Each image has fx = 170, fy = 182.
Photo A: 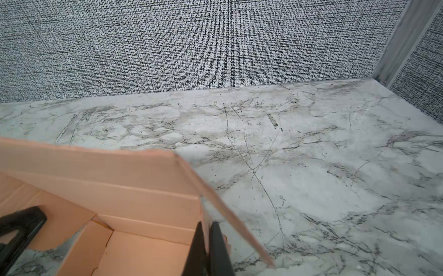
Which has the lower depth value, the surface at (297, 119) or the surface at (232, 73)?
the surface at (297, 119)
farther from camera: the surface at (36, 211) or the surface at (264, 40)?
the surface at (264, 40)
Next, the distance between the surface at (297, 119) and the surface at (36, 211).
394 mm
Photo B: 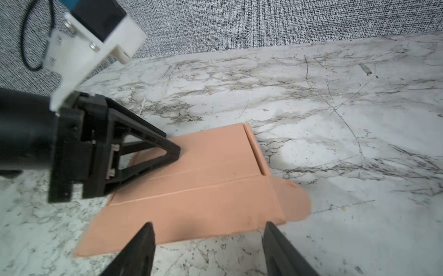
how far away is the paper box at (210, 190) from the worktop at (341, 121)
224 mm
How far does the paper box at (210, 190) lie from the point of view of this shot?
144 mm
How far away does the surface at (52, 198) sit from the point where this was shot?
105 mm
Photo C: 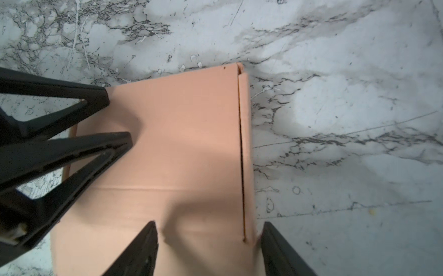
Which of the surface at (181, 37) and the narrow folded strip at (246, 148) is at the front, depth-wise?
the narrow folded strip at (246, 148)
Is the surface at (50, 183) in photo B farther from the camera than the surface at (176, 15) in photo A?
no
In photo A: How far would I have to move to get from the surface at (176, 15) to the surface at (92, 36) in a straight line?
229 mm
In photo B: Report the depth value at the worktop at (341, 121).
257 mm
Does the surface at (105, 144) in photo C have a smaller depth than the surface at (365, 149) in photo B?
yes
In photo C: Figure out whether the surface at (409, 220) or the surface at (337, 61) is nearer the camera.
the surface at (409, 220)
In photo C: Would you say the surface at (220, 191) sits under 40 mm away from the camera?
no
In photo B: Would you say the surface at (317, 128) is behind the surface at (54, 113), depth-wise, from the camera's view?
yes
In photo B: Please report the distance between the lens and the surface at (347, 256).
151 mm
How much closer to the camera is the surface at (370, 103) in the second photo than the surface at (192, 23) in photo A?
126 mm
